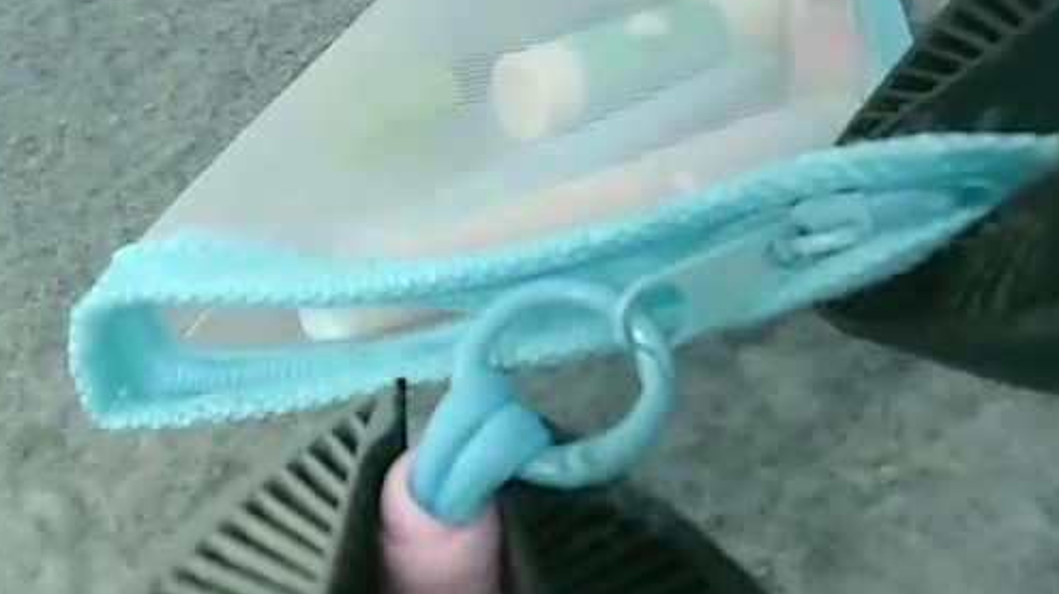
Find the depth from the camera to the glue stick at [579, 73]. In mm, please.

235 mm

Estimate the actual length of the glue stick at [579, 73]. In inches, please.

2.9 in

